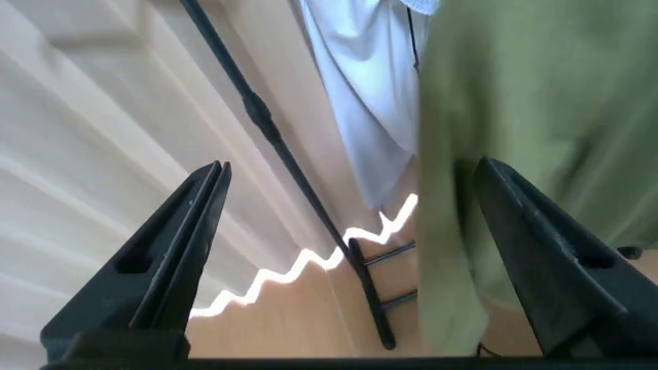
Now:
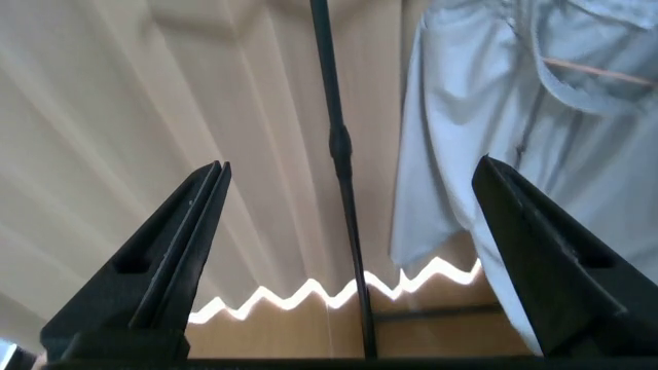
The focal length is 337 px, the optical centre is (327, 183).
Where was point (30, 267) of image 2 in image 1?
[38, 311]
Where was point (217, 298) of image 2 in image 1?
[224, 291]
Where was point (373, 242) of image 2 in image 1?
[343, 195]
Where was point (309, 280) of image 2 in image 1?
[303, 250]
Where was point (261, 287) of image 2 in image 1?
[261, 269]
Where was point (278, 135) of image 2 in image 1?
[213, 120]
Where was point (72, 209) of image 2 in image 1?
[54, 244]
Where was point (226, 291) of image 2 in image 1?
[231, 283]
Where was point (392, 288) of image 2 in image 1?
[378, 233]
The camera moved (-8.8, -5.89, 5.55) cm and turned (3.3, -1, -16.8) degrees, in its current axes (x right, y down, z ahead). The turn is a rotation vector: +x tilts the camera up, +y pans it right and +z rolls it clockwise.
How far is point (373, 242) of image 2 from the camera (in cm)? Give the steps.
Match in image 1: (343, 195)
Lens distortion: small
Corrected for the turn = (343, 195) rotated by (-3.3, 1, 16.8) degrees = (342, 219)
Disparity in x = 342 - 373 = -31 px
Pixels from centre = 342 - 327 = 15 px
Depth = (focal length * move right - pixels from centre * move ahead) / disparity = (337 * (-8.8) - 15 * 5.55) / (-31) = (-2965.6 - 83.25) / (-31) = -3048.85 / (-31) = 98.3 cm
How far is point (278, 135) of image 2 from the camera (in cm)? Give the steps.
Match in image 1: (213, 120)
Lens distortion: small
Corrected for the turn = (213, 120) rotated by (-3.3, 1, 16.8) degrees = (241, 111)
Disparity in x = 241 - 278 = -37 px
Pixels from centre = 241 - 327 = -86 px
Depth = (focal length * move right - pixels from centre * move ahead) / disparity = (337 * (-8.8) - (-86) * 5.55) / (-37) = (-2965.6 - (-477.3)) / (-37) = -2488.3 / (-37) = 67.3 cm
